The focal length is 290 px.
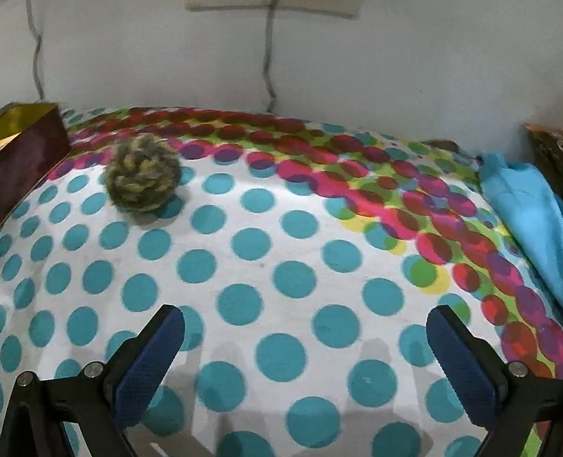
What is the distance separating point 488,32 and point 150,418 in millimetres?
381

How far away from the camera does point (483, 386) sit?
58 millimetres

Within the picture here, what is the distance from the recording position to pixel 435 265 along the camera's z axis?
166 mm

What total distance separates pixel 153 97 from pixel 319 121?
0.205 m

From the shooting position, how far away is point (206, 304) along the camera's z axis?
0.146 meters

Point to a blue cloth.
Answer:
(554,261)

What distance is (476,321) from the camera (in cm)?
13.7

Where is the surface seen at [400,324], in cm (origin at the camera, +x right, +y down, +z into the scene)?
(6.3, 5.2, 13.9)

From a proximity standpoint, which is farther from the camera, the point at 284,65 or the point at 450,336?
the point at 284,65

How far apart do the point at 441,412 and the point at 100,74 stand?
471 millimetres

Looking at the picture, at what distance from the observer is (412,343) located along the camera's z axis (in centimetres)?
13.1

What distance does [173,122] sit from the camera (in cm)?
27.7

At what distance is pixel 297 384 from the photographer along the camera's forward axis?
4.67 inches

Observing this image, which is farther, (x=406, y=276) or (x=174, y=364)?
(x=406, y=276)

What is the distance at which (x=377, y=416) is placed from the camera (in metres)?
0.106

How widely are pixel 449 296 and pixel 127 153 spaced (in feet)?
0.694

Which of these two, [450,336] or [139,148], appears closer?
[450,336]

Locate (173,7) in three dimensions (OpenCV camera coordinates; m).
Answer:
(-0.119, -0.228, 0.220)

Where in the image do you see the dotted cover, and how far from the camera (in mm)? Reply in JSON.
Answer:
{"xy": [287, 281], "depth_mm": 158}
